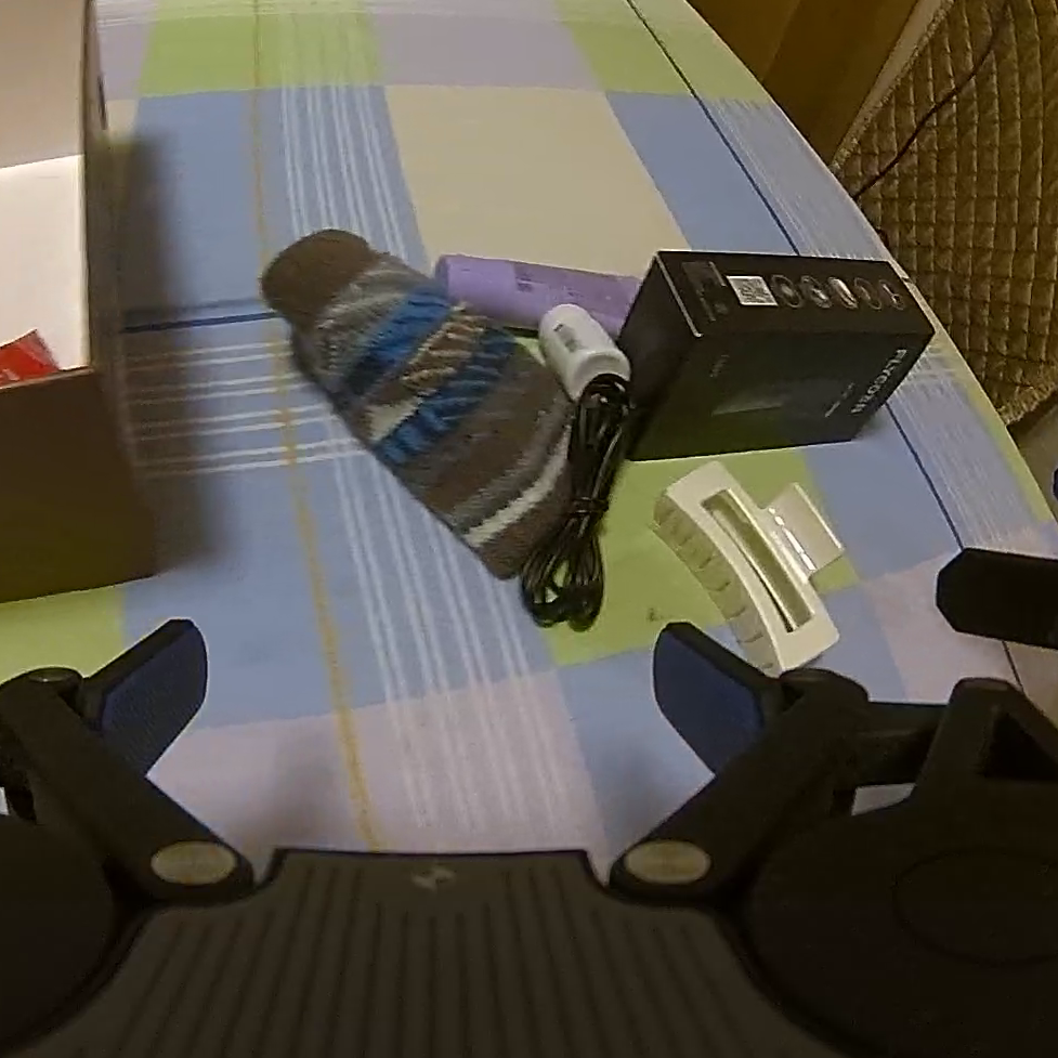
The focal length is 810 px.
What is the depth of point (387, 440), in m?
0.297
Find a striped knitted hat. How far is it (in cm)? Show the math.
Position in the image: (438, 391)
Edge pixels: (291, 246), (562, 513)
Size in the image = sqrt((562 - 291)**2 + (513 - 246)**2) = 380 px
Real size ~ 13.8 cm
Distance from the camera = focal length * real size / size in the image = 810 * 13.8 / 380 = 29.4 cm
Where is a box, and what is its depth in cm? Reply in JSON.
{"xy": [750, 352], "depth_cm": 28.3}
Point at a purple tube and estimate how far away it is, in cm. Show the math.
Position in the image: (509, 294)
Edge pixels: (529, 330), (538, 265)
Size in the image = sqrt((538 - 529)**2 + (330 - 265)**2) = 66 px
Real size ~ 3.0 cm
Distance from the camera = focal length * real size / size in the image = 810 * 3.0 / 66 = 36.8 cm
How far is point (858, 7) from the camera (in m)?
0.795
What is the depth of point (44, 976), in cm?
4.3
